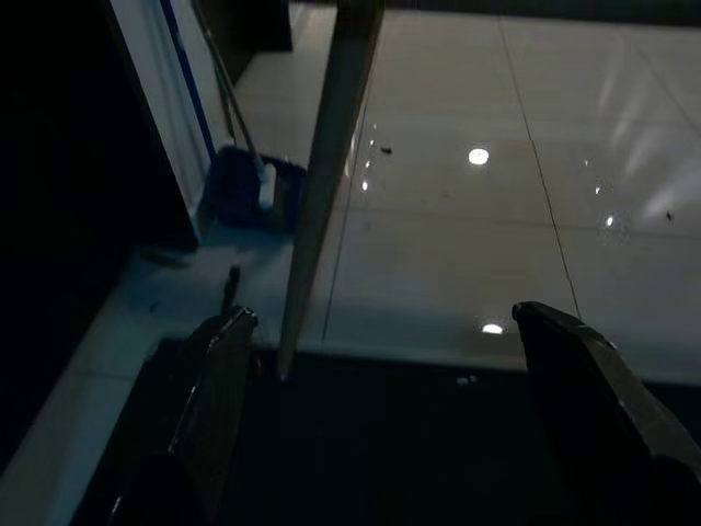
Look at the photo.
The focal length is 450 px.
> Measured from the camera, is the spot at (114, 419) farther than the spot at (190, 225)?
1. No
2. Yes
1
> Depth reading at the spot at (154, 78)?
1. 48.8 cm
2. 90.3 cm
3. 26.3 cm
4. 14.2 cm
2
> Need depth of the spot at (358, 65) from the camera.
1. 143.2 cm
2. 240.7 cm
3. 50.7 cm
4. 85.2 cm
3
